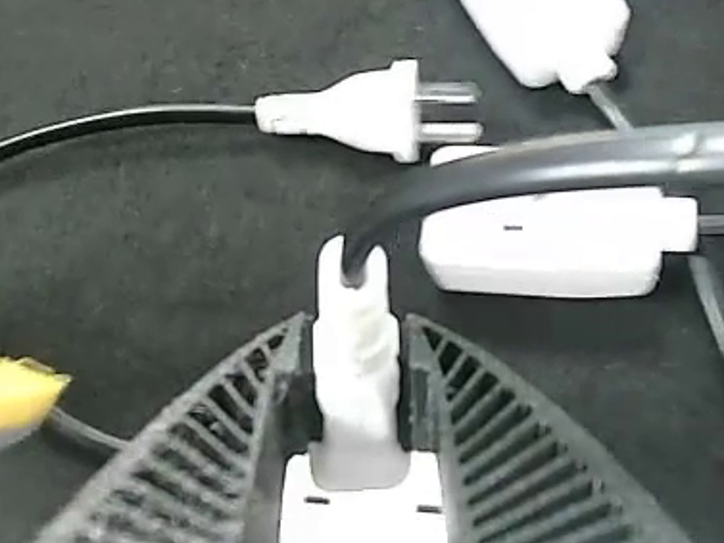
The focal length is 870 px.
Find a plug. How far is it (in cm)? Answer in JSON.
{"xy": [354, 382], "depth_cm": 12.3}
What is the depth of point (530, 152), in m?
0.080
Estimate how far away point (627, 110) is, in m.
0.224
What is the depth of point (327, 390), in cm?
12.3
